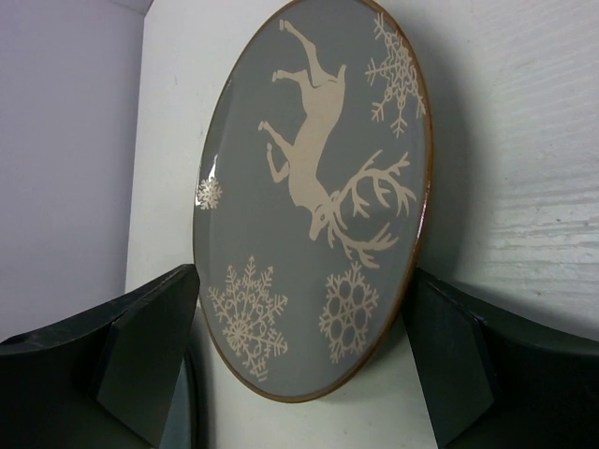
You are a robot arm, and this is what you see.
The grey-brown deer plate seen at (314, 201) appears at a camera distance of 19.8 centimetres.
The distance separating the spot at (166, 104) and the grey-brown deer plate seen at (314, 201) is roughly 35.9 centimetres.
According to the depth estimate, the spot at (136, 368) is 9.6 centimetres from the camera.
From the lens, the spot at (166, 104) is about 47.6 centimetres away.
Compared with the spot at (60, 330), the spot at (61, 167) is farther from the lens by 48.8 centimetres.
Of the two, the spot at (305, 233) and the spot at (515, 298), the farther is the spot at (305, 233).
